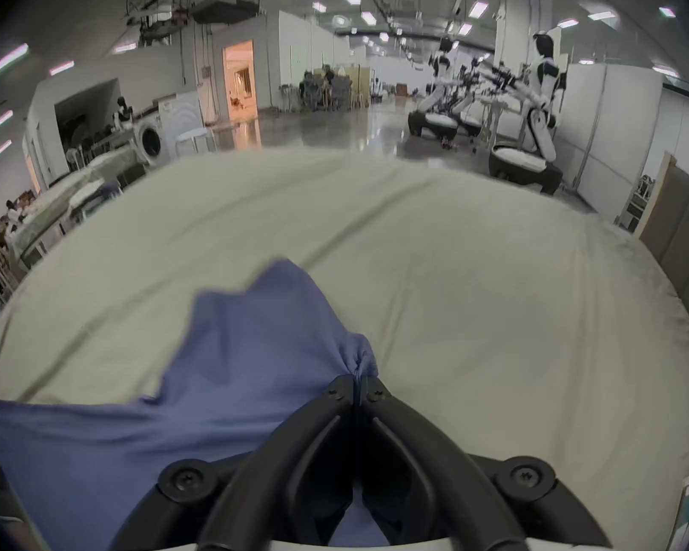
greater camera distance (the point at 304,291, the point at 341,269): point at 341,269
farther from camera (the point at 541,144 vs the point at 393,130): point at 393,130
distance to the point at 269,103 minus distance to the point at 506,155 (metres): 4.01
the point at 525,380 depth estimate (metres): 0.18
dist the point at 541,144 to the point at 506,155 (metres): 0.39
Distance (the point at 393,130, the point at 269,103) (metres): 4.45
spatial distance the point at 304,291 to the point at 341,269 (metres): 0.08
